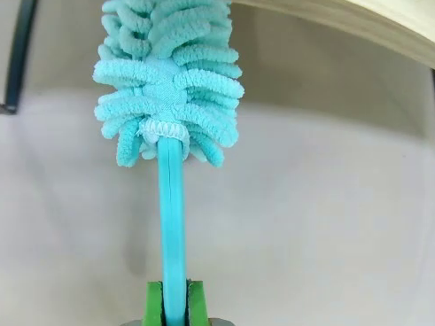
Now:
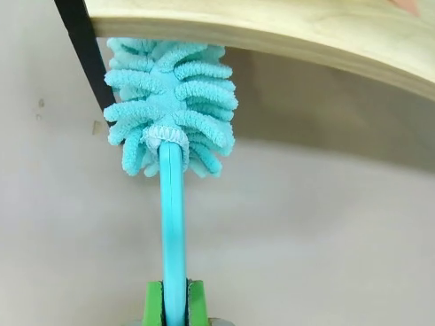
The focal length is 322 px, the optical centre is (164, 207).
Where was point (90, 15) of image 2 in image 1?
out of view
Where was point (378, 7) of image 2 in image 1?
out of view
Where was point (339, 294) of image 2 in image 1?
[280, 278]
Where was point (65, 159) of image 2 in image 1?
out of view
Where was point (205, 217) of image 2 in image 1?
[108, 194]
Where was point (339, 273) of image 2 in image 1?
[280, 253]
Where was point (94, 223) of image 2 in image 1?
out of view
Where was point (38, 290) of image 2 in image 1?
out of view
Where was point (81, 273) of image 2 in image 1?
out of view
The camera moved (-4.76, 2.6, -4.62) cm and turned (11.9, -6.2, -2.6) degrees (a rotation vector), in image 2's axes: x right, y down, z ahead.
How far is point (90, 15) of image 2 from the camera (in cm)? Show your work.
In image 1: out of view, so can't triangulate
Depth by eye ~ 10.6 cm
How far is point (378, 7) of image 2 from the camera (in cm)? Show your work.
In image 1: out of view, so can't triangulate
Depth by eye ~ 10.6 cm
